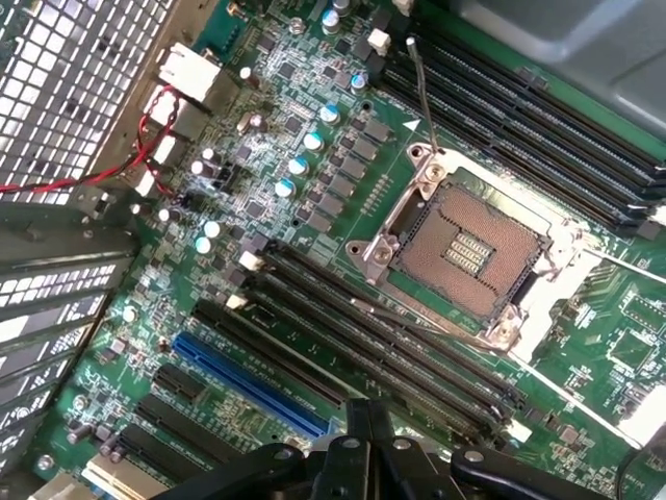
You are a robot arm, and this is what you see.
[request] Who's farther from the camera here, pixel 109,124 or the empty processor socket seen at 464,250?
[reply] the empty processor socket seen at 464,250
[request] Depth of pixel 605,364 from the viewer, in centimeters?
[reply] around 19.9 cm
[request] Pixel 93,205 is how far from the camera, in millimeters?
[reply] around 187 mm
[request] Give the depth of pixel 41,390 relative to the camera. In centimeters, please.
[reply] around 20.7 cm
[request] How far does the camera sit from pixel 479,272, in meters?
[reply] around 0.199 m
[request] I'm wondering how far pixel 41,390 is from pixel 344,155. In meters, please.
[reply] around 0.195 m
